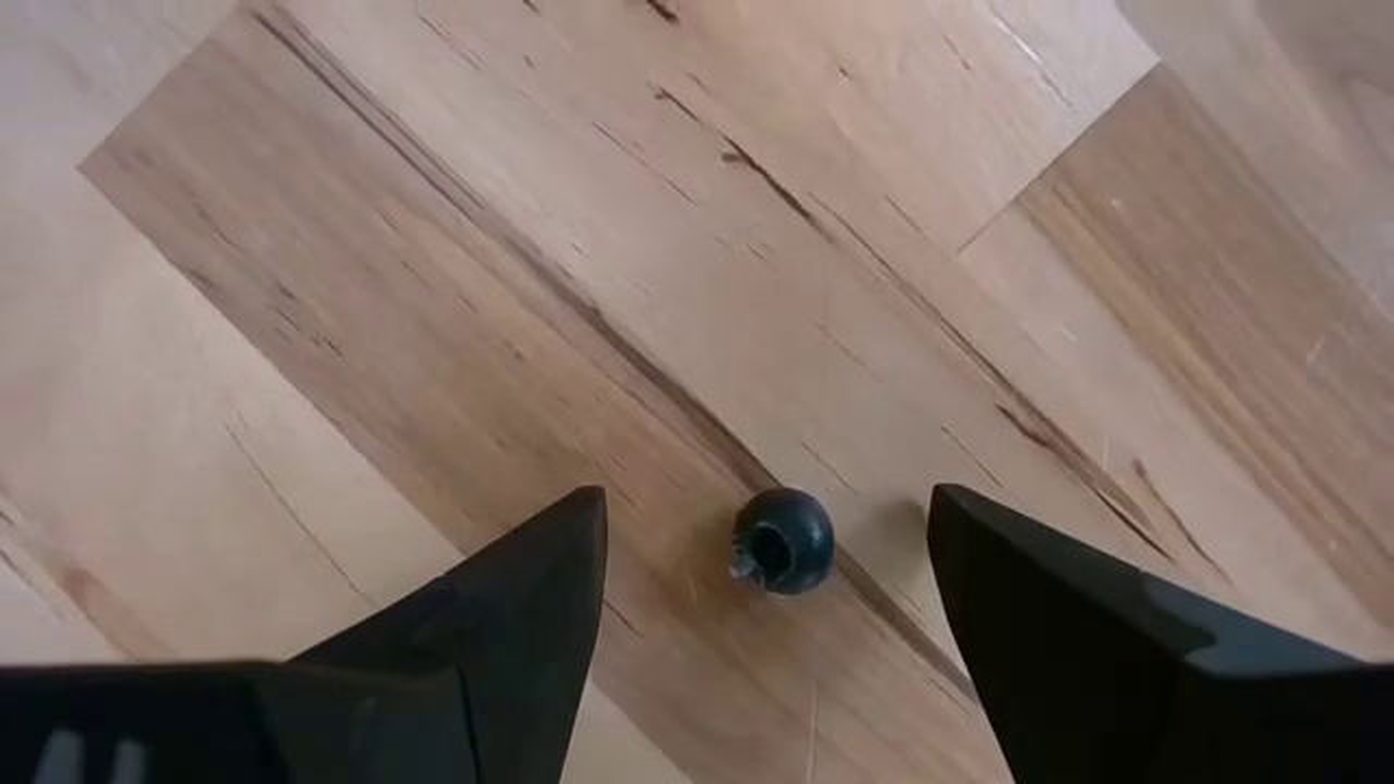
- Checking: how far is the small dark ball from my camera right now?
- 3.9 in
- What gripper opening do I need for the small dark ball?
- 0.6 in
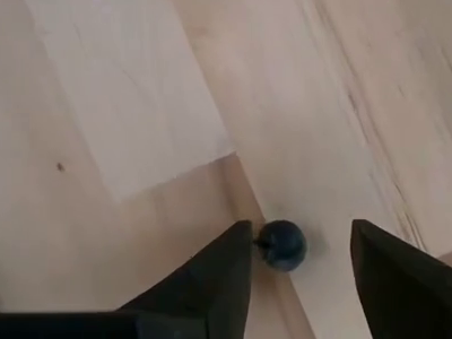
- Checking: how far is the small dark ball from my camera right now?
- 4.2 in
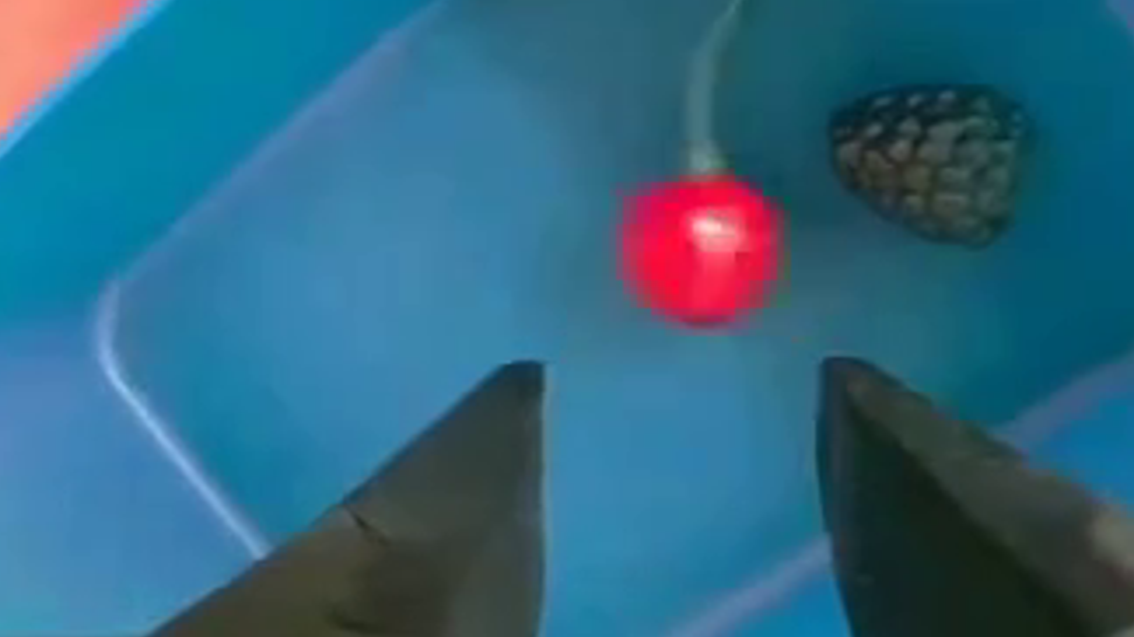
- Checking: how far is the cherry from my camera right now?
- 6.4 in
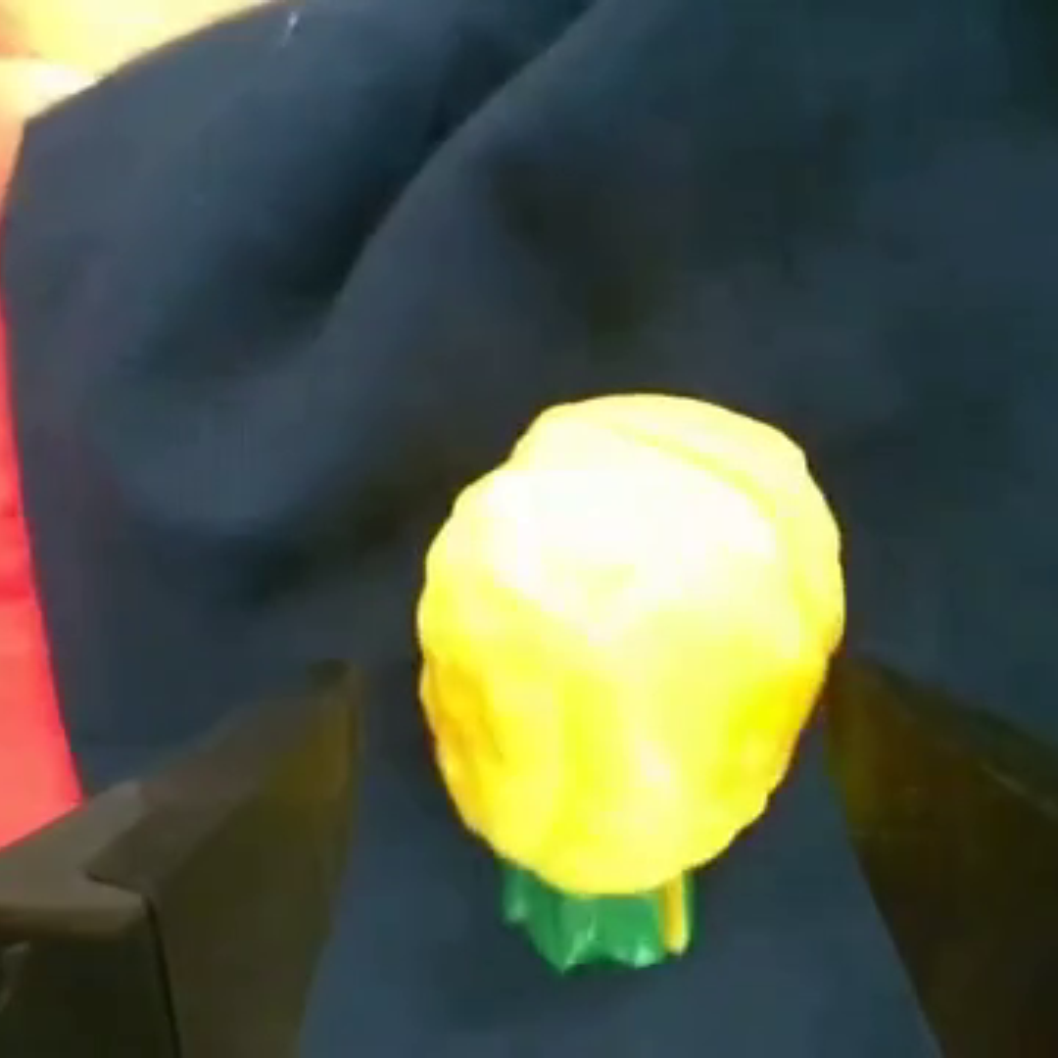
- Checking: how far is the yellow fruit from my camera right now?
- 3.9 in
